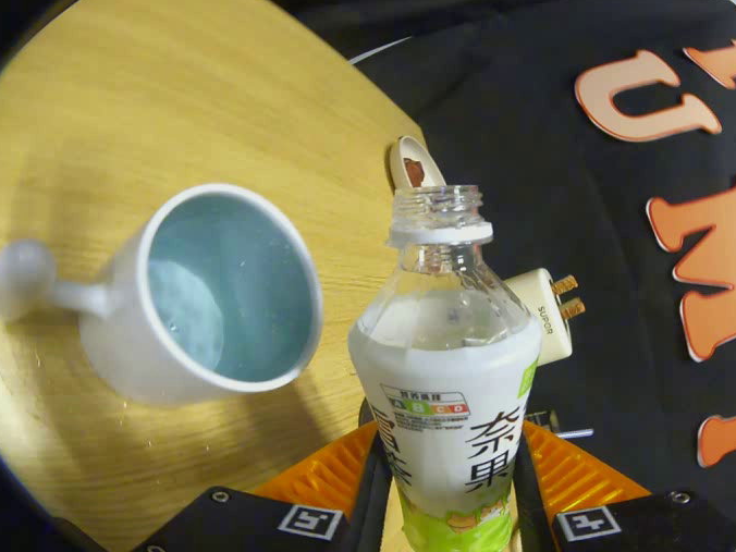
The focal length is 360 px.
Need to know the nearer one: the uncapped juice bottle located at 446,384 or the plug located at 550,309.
The uncapped juice bottle is closer.
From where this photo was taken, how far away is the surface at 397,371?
It's about 8cm away.
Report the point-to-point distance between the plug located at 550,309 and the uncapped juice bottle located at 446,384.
31cm
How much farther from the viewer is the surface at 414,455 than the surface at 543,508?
The surface at 414,455 sits 3cm further back.
